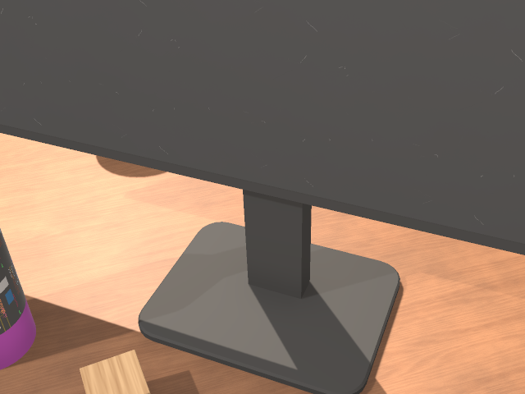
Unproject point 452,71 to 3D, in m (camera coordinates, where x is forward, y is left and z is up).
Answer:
(0.426, -0.123, 0.081)

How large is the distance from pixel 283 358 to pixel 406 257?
0.615 ft

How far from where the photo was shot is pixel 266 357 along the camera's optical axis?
1.894 ft

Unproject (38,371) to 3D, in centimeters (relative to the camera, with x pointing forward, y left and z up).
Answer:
(58.5, 19.9, -15.4)

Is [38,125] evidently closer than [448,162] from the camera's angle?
No

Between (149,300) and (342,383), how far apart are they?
202 millimetres

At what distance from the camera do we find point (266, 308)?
622mm

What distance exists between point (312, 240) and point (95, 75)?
0.29 m

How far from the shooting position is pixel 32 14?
0.54m

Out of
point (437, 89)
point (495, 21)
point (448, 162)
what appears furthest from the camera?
point (448, 162)

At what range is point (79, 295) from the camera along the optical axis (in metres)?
0.66

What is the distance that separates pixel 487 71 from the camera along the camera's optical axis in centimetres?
41.7

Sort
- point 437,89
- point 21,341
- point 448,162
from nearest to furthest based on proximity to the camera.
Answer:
point 437,89 → point 448,162 → point 21,341

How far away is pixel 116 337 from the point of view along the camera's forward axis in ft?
2.01

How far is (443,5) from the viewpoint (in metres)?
0.40

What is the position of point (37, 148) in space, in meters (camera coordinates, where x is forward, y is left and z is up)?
(0.865, 0.295, 0.064)

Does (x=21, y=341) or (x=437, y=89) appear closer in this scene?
(x=437, y=89)

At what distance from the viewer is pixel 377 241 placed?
70.5cm

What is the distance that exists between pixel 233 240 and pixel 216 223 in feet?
0.11

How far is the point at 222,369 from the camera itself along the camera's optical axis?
0.58 meters

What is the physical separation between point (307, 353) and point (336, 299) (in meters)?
0.07

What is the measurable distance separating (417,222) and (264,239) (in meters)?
0.15

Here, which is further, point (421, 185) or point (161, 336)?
point (161, 336)
